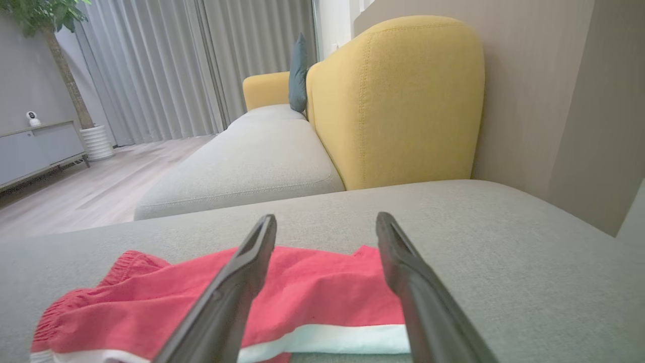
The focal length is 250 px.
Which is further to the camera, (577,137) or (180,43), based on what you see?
(180,43)

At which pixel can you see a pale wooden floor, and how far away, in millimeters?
(91, 197), 1681 millimeters

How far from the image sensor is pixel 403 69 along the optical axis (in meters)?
0.49

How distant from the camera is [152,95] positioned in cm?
325.1

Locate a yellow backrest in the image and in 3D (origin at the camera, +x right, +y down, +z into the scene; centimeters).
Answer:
(398,95), at (15.6, -21.8, 51.0)

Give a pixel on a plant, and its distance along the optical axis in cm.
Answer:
(54, 27), 229.5 cm

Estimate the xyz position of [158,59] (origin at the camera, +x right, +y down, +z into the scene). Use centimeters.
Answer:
(-208.6, -181.2, 309.3)

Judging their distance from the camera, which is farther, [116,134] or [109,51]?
[116,134]

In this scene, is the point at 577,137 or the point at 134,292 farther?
the point at 577,137

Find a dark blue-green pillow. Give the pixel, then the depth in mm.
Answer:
(298, 72), 1693 mm

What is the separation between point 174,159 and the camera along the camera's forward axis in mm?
2436

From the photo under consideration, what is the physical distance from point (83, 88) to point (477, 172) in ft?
14.02

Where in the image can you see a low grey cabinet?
[35,152]

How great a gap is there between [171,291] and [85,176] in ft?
9.49

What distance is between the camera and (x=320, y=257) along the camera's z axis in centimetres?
24.6

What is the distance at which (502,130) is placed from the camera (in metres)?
0.54

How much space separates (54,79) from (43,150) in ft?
3.75

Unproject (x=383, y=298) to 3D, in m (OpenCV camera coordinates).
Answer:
(0.051, 0.082, 0.210)

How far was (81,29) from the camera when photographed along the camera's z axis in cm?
284.9

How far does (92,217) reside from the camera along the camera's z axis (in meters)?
1.38

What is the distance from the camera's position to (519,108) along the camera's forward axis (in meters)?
0.49

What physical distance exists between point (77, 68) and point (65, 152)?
55.92 inches
